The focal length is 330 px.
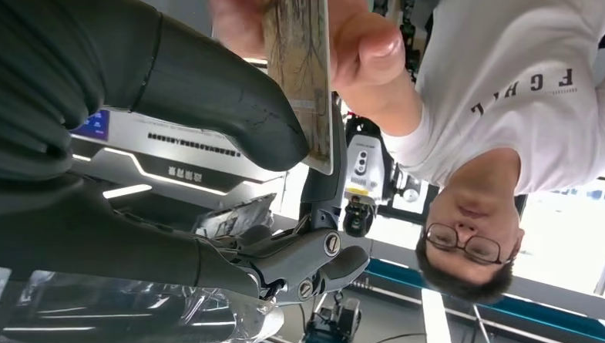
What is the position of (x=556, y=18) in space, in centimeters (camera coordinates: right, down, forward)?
(47.4, -28.6, 62.2)

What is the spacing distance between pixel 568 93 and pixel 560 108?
30 mm

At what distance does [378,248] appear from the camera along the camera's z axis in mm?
4929

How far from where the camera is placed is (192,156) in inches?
210.23

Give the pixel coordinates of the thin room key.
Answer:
(301, 64)

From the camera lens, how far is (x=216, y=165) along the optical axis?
527.0cm

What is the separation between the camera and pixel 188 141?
17.481ft

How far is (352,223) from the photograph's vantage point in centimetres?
201.3

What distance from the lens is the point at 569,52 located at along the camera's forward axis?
0.63 m

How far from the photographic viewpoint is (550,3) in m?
0.62

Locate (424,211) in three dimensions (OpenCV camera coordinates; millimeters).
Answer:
(1840, 607, 5020)

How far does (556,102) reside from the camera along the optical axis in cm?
63.0
